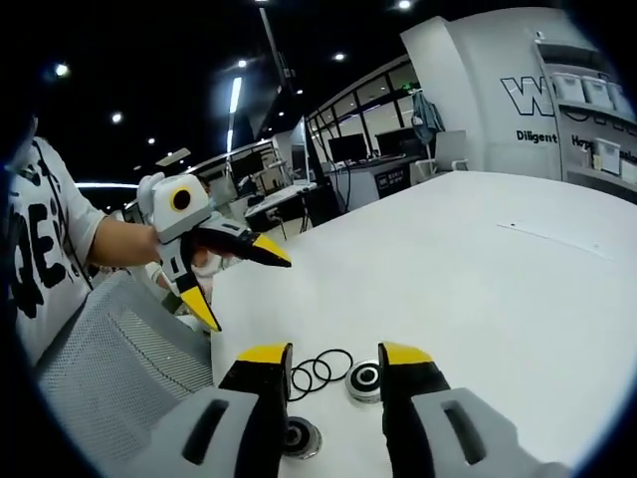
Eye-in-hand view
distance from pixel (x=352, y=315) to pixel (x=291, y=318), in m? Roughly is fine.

My estimate is 0.09 m.

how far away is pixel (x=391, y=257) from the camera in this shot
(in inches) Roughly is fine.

Around 14 in.

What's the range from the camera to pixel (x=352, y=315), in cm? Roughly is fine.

It's about 27 cm away.

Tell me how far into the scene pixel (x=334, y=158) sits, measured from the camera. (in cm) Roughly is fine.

The depth is 254 cm.

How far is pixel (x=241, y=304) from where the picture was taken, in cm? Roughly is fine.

It's roughly 36 cm from the lens.

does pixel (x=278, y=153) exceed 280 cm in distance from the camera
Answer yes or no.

Yes.

